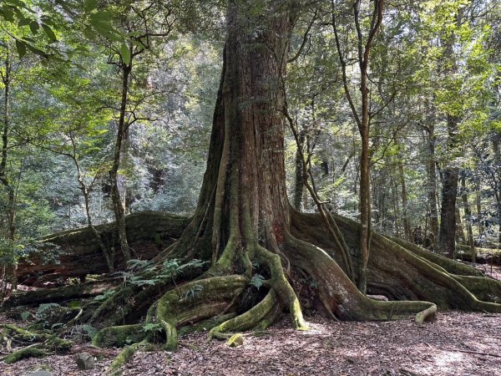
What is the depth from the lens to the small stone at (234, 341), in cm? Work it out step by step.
Edges: (226, 341), (243, 341)
Physical size across the view ≈ 19.0 cm
Size in pixels = 243 - 226 = 17 px
Focal length ≈ 350 px
Distance from the camera = focal length · physical size / size in pixels = 350 · 19.0 / 17 = 391.2 cm
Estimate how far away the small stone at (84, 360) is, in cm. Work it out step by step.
Edges: (75, 360), (95, 360)
Physical size across the view ≈ 17.8 cm
Size in pixels = 95 - 75 = 20 px
Distance from the camera = focal length · physical size / size in pixels = 350 · 17.8 / 20 = 311.5 cm
